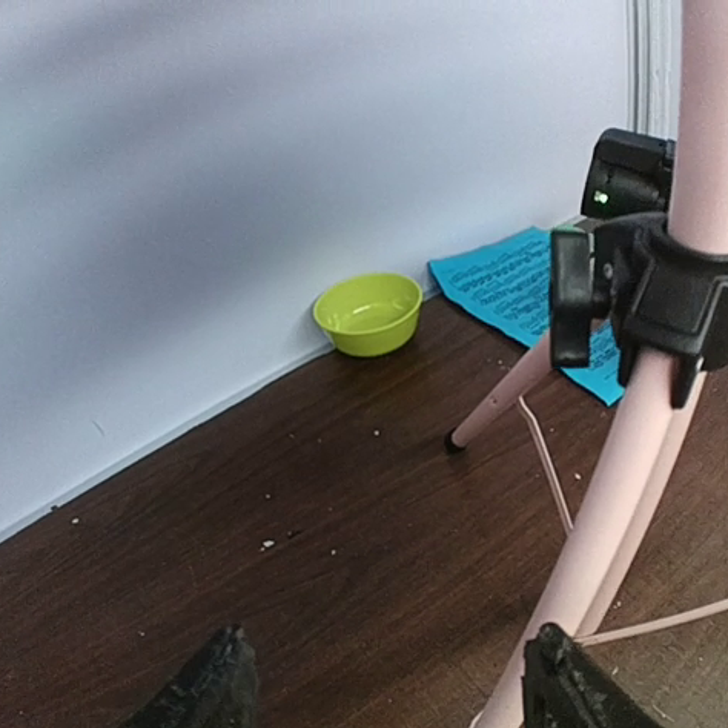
From the camera's view, which way should the gripper move to reach the tripod near (x=727, y=34): right or left? Answer: right
In an upside-down mirrored copy of this picture, flipped only top to bottom, which half holds the tripod near (x=727, y=34): left or right? Answer: right
